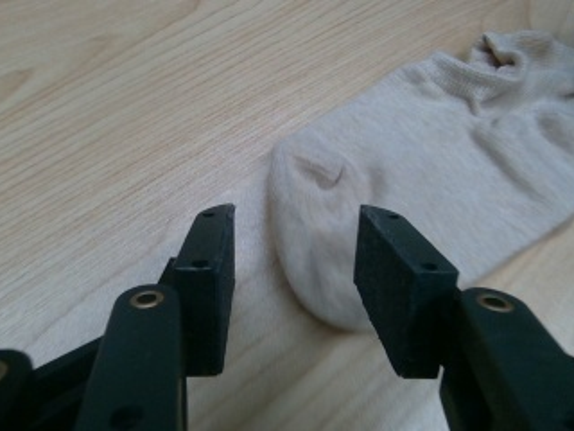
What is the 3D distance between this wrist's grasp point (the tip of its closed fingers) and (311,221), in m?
0.01

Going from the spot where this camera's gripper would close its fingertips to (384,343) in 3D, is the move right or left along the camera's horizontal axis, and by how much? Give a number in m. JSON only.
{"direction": "right", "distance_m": 0.019}

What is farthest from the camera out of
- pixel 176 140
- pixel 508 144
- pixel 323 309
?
pixel 508 144

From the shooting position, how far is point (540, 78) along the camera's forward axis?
177 mm

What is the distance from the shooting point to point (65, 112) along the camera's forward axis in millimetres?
139

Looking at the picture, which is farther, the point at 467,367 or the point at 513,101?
the point at 513,101

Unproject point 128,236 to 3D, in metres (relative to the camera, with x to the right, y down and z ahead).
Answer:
(-0.050, 0.006, 0.118)

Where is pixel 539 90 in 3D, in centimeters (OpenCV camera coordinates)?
(10.8, -5.4, 17.5)

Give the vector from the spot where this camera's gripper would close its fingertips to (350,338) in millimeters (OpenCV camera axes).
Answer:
(17, 28, -1)

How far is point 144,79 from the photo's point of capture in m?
0.15

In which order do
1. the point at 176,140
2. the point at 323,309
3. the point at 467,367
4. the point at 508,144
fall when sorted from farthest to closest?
the point at 508,144
the point at 176,140
the point at 323,309
the point at 467,367

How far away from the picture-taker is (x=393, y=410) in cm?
10.5

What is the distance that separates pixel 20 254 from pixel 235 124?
3.31 inches

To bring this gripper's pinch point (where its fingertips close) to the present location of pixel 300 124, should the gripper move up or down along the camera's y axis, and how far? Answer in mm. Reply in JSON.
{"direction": "up", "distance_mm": 43}

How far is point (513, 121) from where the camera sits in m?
0.17

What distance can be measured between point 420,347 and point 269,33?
153 mm

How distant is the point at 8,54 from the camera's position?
150 mm

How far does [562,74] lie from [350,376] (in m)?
0.16

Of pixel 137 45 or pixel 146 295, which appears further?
pixel 137 45

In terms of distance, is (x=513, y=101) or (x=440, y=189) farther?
(x=513, y=101)

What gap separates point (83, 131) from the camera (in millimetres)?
135

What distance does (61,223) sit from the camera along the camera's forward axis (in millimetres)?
117

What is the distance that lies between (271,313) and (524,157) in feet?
0.39

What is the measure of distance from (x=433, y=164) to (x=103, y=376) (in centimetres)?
13.4

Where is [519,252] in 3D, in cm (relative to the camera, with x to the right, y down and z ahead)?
(7.7, 1.2, 13.6)

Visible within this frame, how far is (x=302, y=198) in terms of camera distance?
0.13m

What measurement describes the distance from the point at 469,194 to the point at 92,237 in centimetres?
13.0
